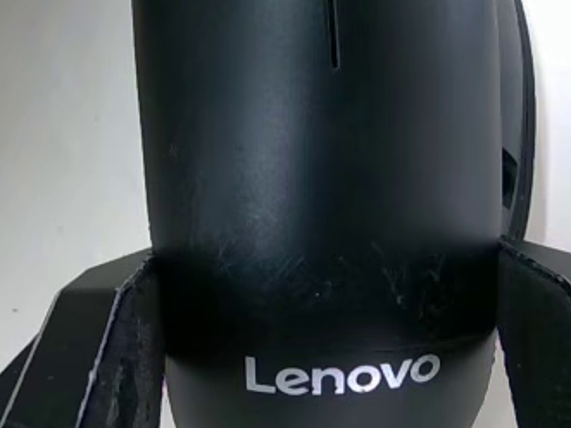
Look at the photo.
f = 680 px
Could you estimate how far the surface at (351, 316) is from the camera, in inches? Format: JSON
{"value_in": 3.3}
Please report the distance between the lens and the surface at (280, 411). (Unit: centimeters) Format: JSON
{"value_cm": 8.7}
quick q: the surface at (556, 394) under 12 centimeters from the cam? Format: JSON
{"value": true}
